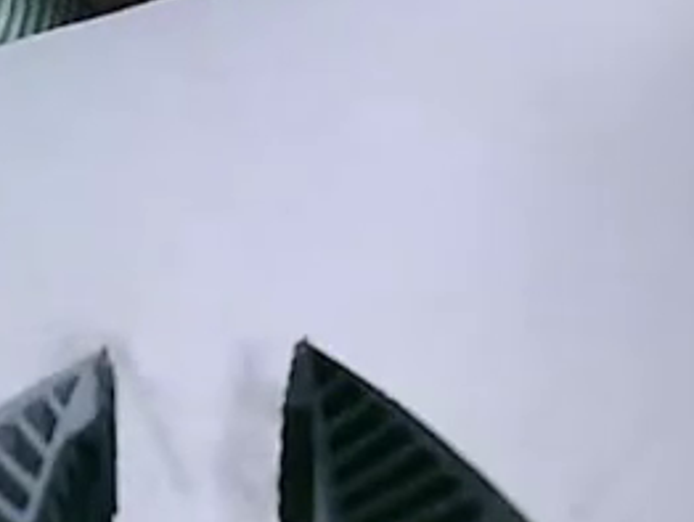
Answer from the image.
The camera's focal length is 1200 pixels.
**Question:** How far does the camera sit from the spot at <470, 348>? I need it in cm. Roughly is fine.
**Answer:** 34 cm.

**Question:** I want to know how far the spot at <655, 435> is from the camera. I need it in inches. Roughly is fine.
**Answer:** 12 in.

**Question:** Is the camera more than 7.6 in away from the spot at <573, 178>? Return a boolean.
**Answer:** True

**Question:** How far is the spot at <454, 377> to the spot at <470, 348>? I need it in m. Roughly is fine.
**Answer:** 0.01 m.

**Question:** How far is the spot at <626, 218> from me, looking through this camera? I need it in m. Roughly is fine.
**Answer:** 0.35 m.

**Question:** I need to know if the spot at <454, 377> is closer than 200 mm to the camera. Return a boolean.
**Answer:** False

